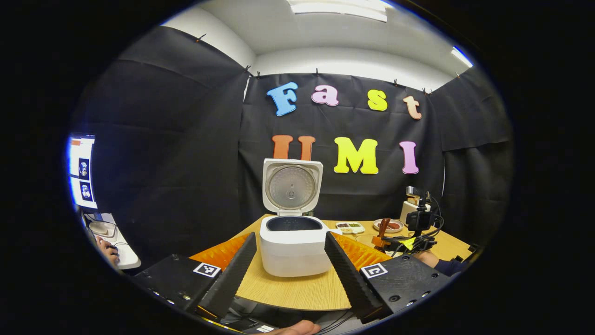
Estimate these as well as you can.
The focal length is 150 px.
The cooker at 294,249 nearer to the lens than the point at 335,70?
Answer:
yes
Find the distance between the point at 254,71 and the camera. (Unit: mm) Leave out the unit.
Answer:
1125
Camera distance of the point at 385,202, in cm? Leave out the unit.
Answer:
99.7
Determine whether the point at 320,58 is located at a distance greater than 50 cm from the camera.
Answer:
yes
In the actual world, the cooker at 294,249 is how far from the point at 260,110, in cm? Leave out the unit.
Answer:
115.5
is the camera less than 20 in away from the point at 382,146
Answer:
no
